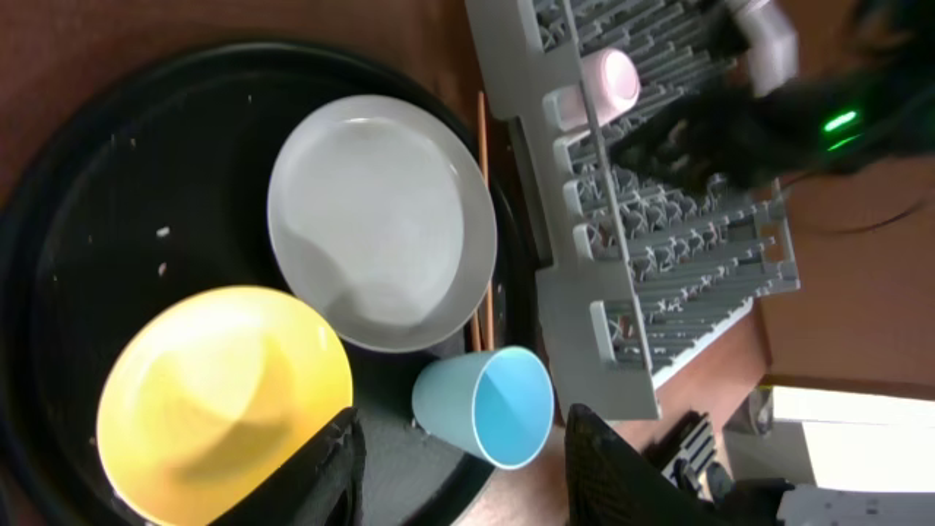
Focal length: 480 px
gripper opening for the blue cup near [512, 408] (inches): 3.8
the blue cup near [512, 408] observed depth (inches): 13.7
